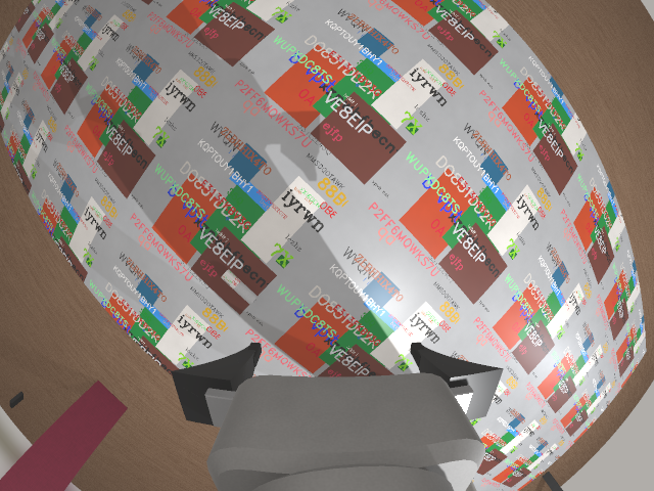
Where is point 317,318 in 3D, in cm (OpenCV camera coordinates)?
(-1.2, 9.3, 35.0)

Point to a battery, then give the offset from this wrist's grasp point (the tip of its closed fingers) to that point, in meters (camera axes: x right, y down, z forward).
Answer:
[239,286], offset (-0.112, -0.014, 0.162)

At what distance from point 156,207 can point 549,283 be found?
0.598 metres

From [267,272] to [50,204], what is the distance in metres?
0.416

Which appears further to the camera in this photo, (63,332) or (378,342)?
(63,332)

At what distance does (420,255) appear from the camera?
0.339 m

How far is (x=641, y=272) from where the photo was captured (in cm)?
117.1

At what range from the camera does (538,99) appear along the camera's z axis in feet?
0.994

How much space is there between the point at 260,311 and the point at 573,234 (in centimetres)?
51.0

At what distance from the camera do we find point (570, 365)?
0.390 metres

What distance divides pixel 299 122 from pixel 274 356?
0.998 ft

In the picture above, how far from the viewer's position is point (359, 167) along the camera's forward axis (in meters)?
0.319

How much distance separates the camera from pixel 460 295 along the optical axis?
0.350m

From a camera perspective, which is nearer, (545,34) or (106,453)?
(545,34)

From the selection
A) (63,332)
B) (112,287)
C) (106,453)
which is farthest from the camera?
(106,453)

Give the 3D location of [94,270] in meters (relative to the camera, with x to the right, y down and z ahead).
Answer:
(-0.365, 0.039, 0.332)

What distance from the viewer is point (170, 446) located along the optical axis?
4.188 feet

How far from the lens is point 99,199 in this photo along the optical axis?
31.4cm
